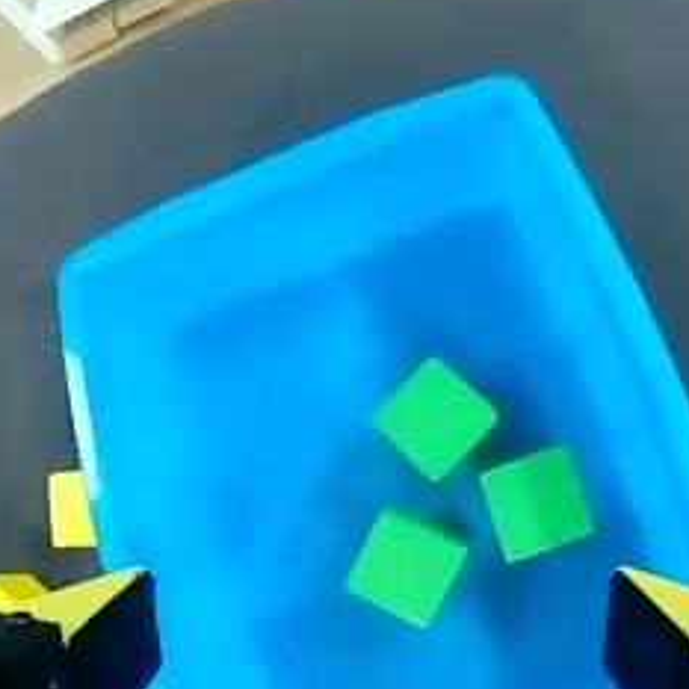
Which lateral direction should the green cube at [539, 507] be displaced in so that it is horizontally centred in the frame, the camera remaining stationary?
Left
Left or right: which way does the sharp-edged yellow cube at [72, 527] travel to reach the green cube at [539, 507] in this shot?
Right
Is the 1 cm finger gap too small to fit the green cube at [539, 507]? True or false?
True
